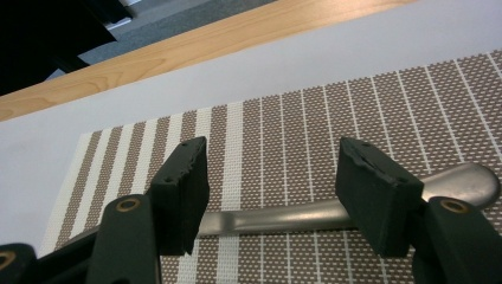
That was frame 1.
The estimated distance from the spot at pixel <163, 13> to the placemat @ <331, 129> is 1726 mm.
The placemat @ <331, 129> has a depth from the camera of 135 mm.
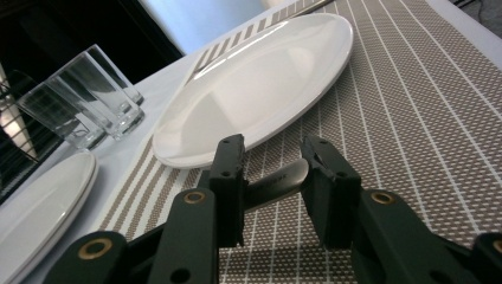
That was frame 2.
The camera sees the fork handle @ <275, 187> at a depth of 88 mm.
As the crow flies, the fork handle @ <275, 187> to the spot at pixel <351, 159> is 64 mm.
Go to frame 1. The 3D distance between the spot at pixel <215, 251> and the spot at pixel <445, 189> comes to 103 mm.
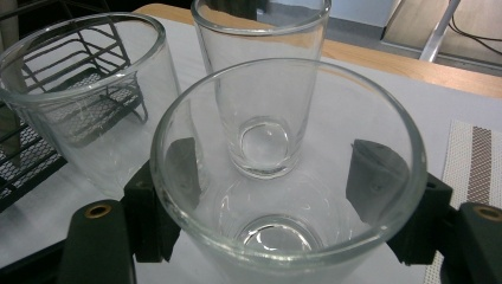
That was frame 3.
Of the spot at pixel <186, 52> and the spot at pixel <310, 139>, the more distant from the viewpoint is the spot at pixel <186, 52>.
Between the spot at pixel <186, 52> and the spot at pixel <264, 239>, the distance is 238 mm.
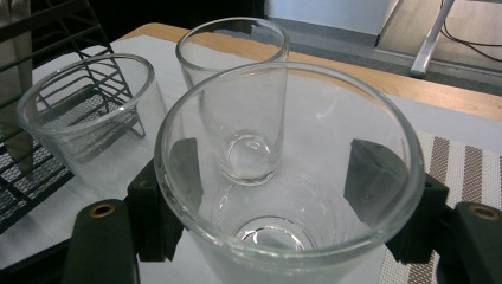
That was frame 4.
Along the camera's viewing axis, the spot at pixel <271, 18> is 1782 mm out.
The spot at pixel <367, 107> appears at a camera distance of 90 mm.
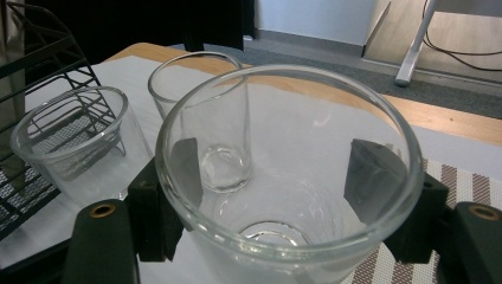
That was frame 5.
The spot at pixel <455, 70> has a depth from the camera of 1402 mm.
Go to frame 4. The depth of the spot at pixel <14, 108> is 183 mm.
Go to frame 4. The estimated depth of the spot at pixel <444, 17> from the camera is 1344 mm.
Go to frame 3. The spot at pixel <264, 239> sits 145 mm from the camera.
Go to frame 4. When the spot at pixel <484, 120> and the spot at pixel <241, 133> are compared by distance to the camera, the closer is the spot at pixel <241, 133>.
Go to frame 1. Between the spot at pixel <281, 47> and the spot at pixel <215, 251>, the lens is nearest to the spot at pixel <215, 251>.
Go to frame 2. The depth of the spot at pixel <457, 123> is 116 mm.
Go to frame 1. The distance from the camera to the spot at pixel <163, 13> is 1566 mm.
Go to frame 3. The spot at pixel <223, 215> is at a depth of 144 mm.
